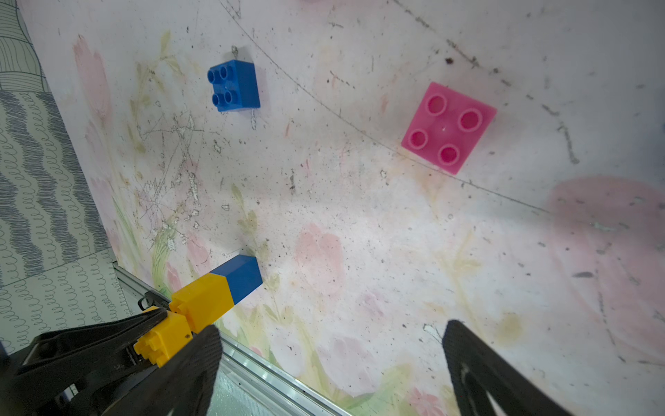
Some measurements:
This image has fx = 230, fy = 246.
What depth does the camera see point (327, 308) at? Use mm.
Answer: about 224 mm
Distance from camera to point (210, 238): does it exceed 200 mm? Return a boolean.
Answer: true
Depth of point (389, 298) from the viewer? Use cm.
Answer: about 18.2 cm
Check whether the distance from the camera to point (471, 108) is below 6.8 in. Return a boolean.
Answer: true
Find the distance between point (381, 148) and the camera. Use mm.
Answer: about 152 mm
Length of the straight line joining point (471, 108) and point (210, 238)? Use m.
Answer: about 0.309 m
